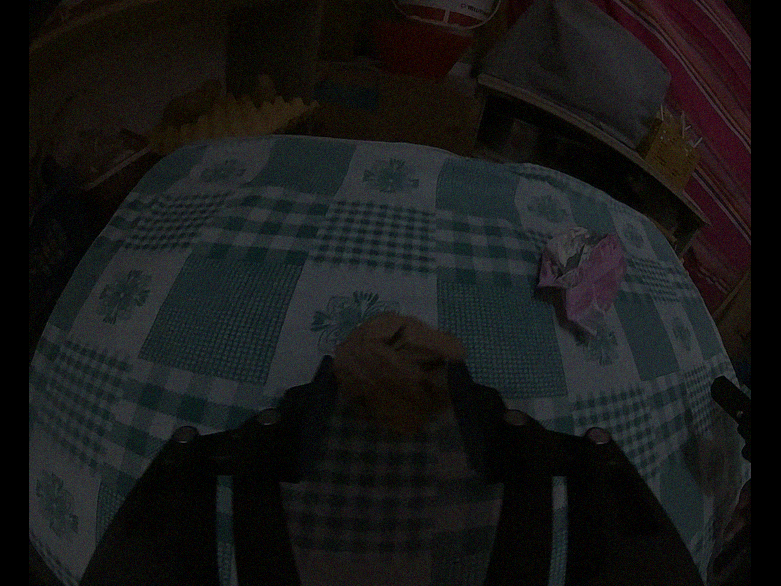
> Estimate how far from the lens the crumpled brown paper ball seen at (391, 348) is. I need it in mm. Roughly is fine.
106 mm.
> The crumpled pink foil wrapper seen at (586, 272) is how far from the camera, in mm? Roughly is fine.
161 mm.
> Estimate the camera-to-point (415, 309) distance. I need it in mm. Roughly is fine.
160 mm.
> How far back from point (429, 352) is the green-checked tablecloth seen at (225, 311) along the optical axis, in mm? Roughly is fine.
32 mm.
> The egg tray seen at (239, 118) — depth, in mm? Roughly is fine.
426 mm.
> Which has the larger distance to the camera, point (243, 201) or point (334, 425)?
Point (243, 201).
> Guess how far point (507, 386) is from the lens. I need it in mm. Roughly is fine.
137 mm.
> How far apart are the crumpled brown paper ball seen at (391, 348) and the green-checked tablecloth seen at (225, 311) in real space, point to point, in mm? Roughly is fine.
95 mm.
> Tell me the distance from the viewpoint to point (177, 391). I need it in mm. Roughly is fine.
107 mm.
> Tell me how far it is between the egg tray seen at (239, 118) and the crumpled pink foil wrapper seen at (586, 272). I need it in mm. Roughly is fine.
582 mm.
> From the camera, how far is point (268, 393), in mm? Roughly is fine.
118 mm.
